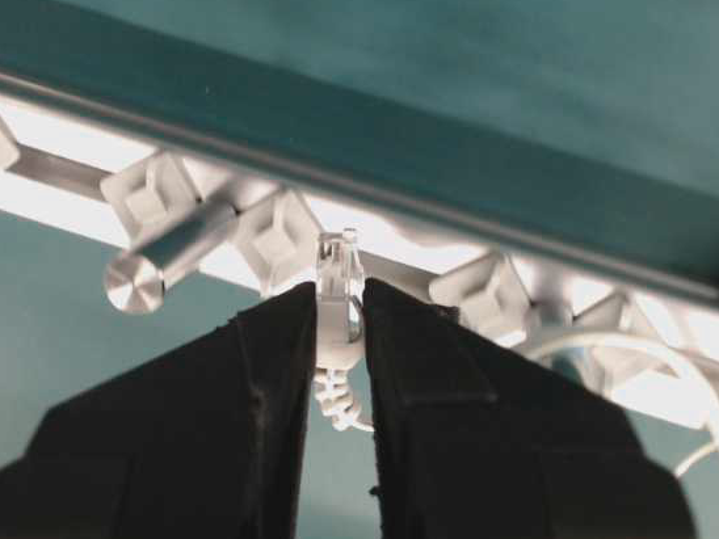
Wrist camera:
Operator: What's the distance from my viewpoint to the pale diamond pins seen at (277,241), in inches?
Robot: The camera is 7.8in from the pale diamond pins seen at (277,241).
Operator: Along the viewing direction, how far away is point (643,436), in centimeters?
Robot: Depth: 23.7cm.
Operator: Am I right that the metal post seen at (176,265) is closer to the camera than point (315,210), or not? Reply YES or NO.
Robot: YES
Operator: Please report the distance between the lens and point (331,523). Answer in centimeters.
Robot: Estimated at 25.9cm.
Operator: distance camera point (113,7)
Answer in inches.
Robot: 8.9in.
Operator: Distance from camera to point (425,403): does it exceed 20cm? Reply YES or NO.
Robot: NO
